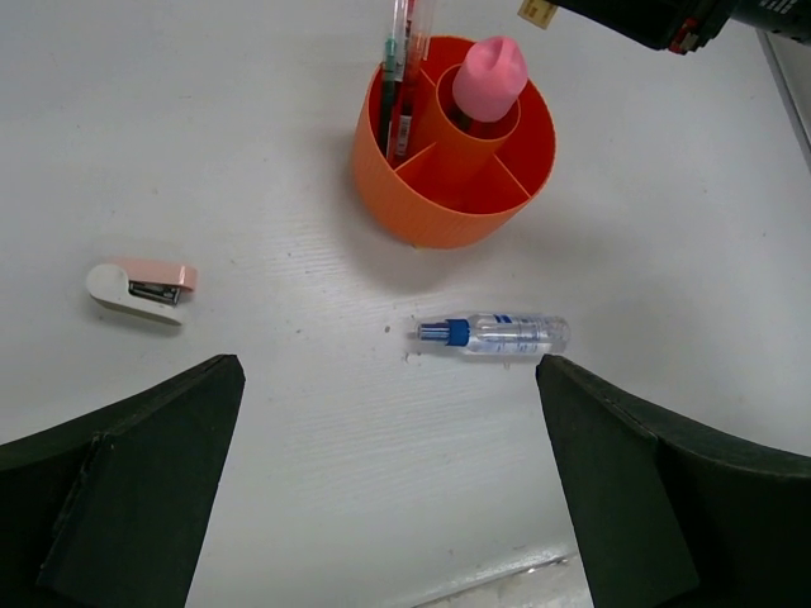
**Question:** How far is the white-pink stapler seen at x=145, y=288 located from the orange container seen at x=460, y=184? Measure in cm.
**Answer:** 23.7cm.

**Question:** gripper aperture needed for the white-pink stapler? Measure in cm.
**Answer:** 3.8cm.

